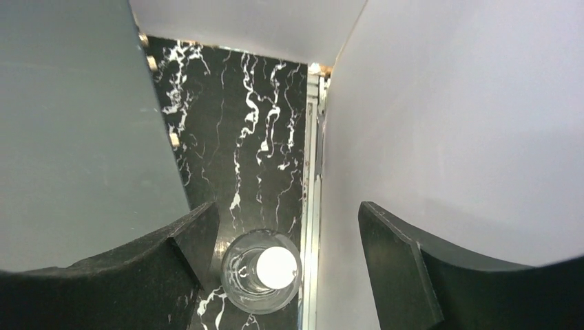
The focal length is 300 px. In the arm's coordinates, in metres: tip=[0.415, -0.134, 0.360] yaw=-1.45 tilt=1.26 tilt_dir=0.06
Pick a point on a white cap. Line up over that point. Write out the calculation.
White cap: pixel (276, 267)
Where the gripper would land: (253, 249)
Gap right in the image ~ 0.011 m
Gap up in the image ~ -0.024 m
Image right, in the arm's axes = (cos(yaw), sin(yaw)) = (cos(-1.45), sin(-1.45)) = (0.121, -0.993)
Image up, in the arm's axes = (-sin(yaw), cos(yaw)) = (0.993, 0.121)
Move = gap right * image right + gap up * image up = 0.011 * (0.121, -0.993) + (-0.024) * (0.993, 0.121) = (-0.023, -0.014) m
New position = tip + move = (0.415, -0.134) + (-0.023, -0.014) = (0.392, -0.148) m
Distance to move = sqrt((-0.023)**2 + (-0.014)**2) = 0.027 m
Lined up before the move (within 0.02 m)? 0.027 >= 0.02, so no
